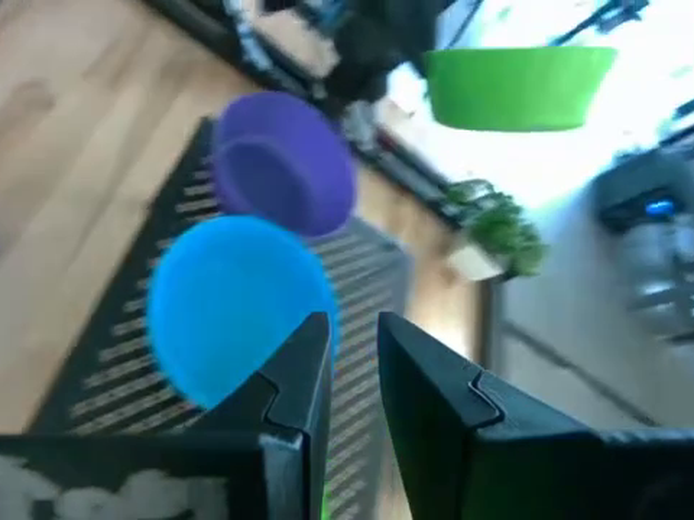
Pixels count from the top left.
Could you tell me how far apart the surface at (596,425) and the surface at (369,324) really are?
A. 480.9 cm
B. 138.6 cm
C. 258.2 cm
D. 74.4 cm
C
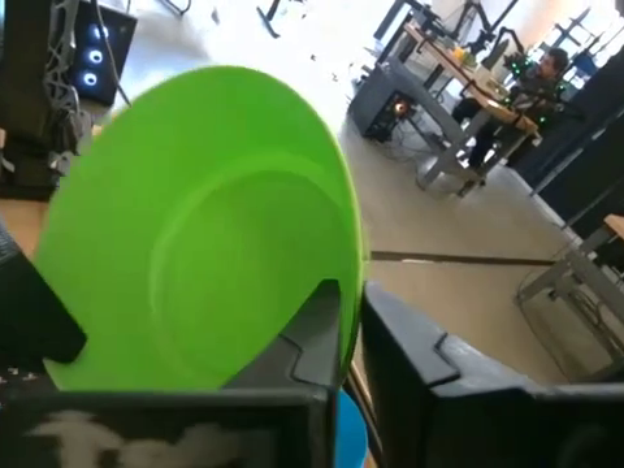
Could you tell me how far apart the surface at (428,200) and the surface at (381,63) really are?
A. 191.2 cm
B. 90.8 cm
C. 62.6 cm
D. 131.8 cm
D
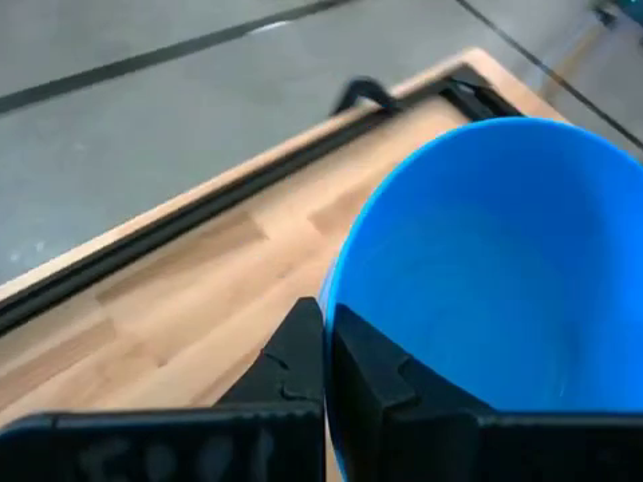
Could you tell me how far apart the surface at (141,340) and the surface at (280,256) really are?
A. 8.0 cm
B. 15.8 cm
B
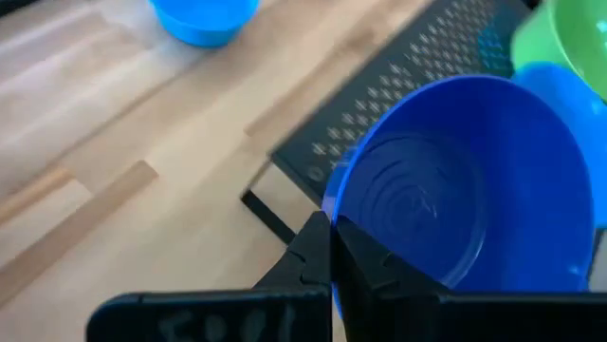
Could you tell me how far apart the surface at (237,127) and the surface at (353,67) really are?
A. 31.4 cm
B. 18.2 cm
B
